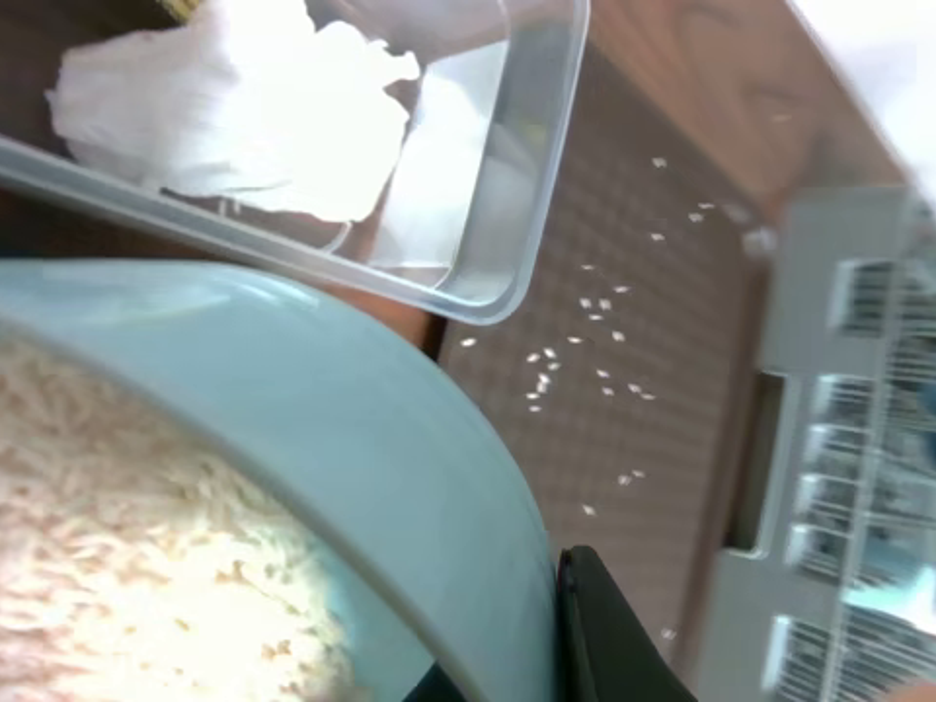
### Using the camera on my hand, how far up or down is the white tissue seen at (233, 106) from where I point? (in cm)
5.5cm up

### State the lateral offset of the white tissue seen at (233, 106) with respect to the gripper tips. (in cm)
9.8cm to the left

### Still short of the white tissue seen at (233, 106) after the jaws advance 32cm straight ahead?
Nope

